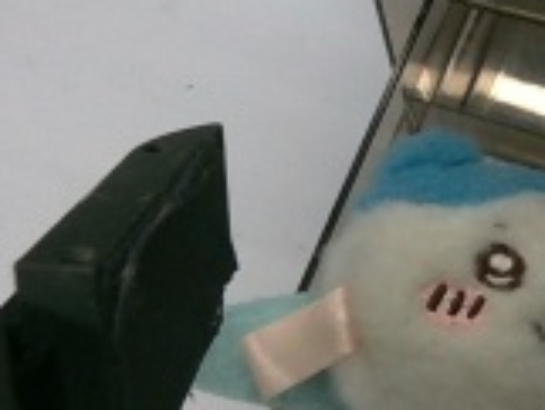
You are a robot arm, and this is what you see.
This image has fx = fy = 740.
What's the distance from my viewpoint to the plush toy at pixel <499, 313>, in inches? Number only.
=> 4.3
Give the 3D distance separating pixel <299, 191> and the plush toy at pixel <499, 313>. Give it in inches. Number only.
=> 4.2
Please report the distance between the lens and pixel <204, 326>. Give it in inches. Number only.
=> 3.5
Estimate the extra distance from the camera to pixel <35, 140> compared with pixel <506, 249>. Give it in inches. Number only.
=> 5.2
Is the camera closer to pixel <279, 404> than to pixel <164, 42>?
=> Yes.
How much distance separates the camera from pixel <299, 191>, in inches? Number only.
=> 8.4
